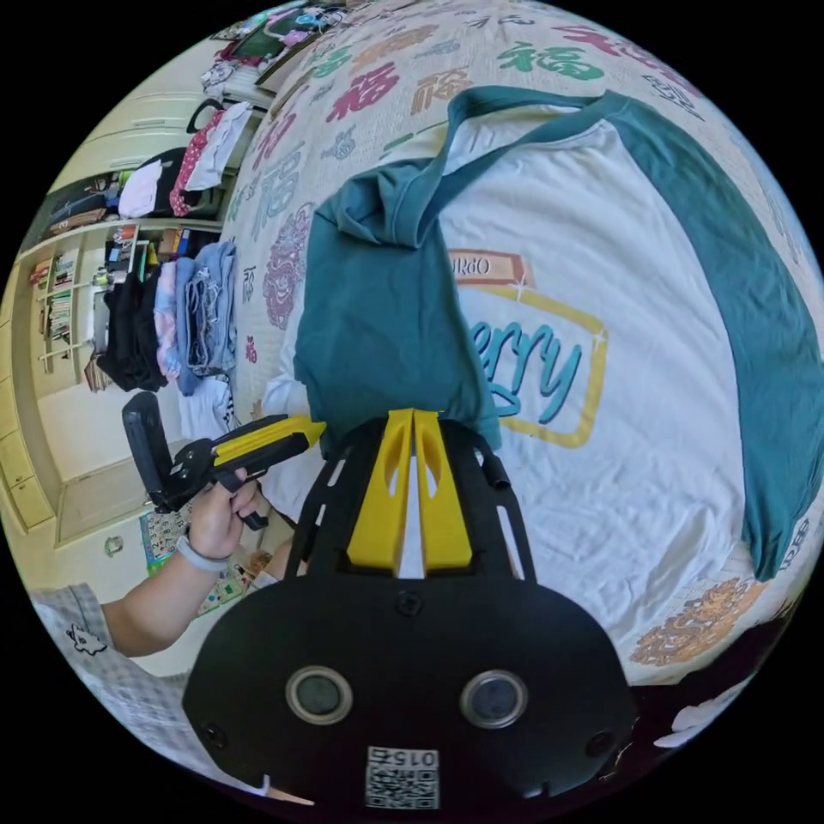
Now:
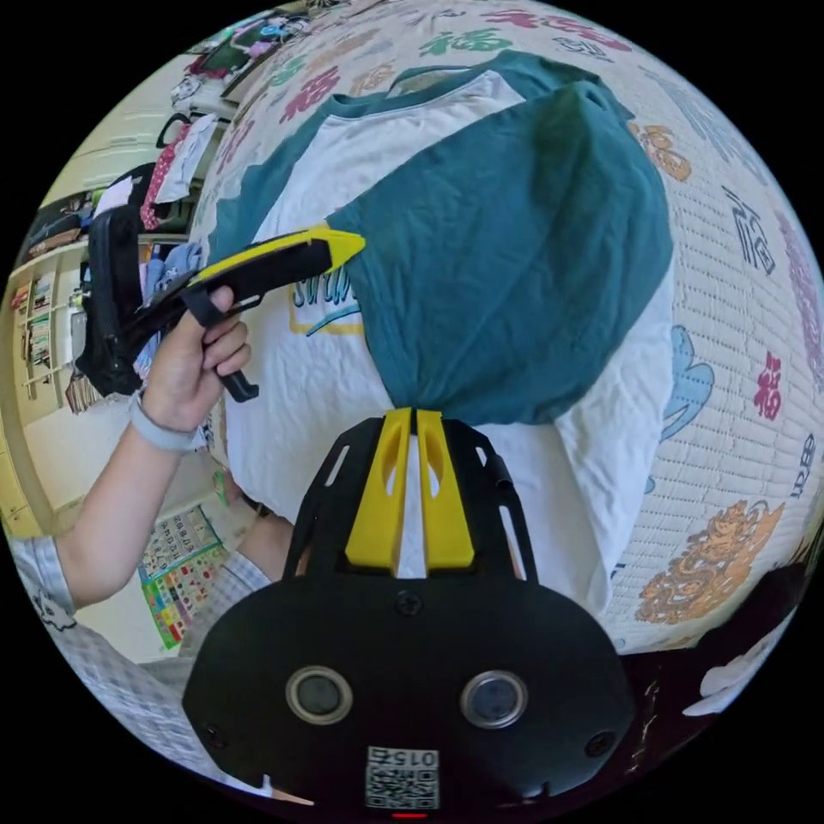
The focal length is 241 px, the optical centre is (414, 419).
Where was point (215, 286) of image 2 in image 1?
moved
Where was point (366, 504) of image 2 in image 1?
on the gripper
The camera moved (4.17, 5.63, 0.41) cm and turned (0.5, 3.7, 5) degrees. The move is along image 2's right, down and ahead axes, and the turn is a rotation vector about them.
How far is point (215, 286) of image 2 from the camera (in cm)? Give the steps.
Same point in image 1: it moved, so can't triangulate
Depth ≈ 11.1 cm
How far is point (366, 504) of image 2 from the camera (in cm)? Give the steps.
Same point in image 1: it moves with the camera, so can't triangulate
Depth ≈ 7.3 cm
